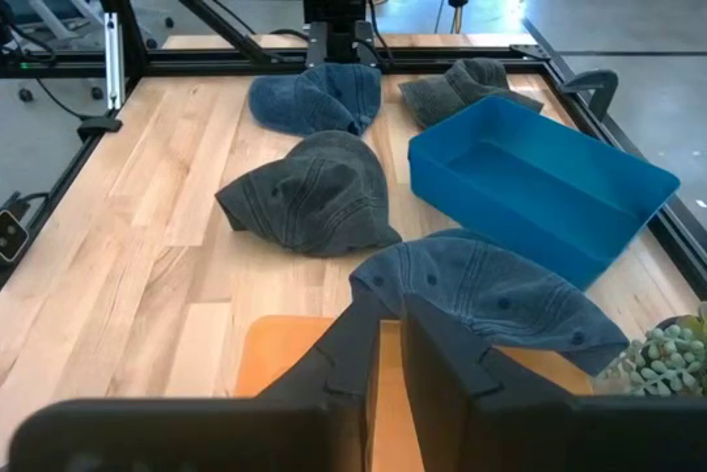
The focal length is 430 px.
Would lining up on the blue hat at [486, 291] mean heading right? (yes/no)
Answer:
Yes.
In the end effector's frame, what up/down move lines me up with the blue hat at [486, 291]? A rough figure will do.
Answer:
The gripper should go 10 centimeters down.
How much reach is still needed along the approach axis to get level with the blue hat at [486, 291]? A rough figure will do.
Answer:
21 centimeters ahead.
